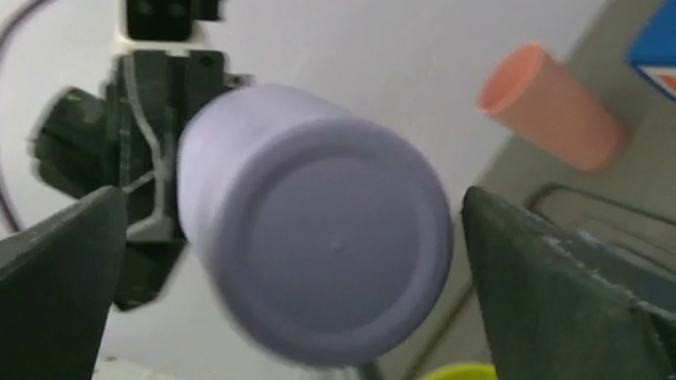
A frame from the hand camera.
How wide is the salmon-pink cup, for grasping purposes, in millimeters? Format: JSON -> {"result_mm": 72}
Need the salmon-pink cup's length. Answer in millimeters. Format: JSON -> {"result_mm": 144}
